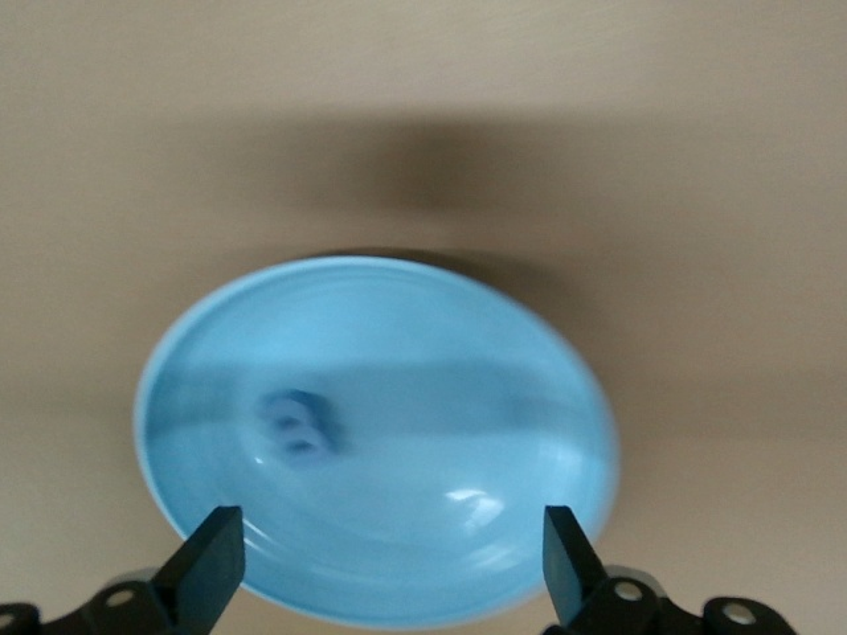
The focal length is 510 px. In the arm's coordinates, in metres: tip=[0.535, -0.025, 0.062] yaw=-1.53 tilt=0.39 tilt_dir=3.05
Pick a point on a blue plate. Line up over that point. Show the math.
Blue plate: pixel (377, 438)
Going straight down, the gripper lands at: (411, 398)
Error right in the image ≈ -0.016 m
Error up in the image ≈ -0.021 m
Image right, in the arm's axes = (cos(yaw), sin(yaw)) = (cos(-1.53), sin(-1.53)) = (0.041, -0.999)
Image up, in the arm's axes = (-sin(yaw), cos(yaw)) = (0.999, 0.041)
Move = error right × image right + error up × image up = -0.016 × (0.041, -0.999) + (-0.021) × (0.999, 0.041) = (-0.022, 0.015) m
New position = tip + move = (0.535, -0.025) + (-0.022, 0.015) = (0.513, -0.010) m
Distance to move = √((-0.022)² + 0.015²) = 0.027 m
Already lined up (within 0.02 m)? 0.027 ≥ 0.02, so no
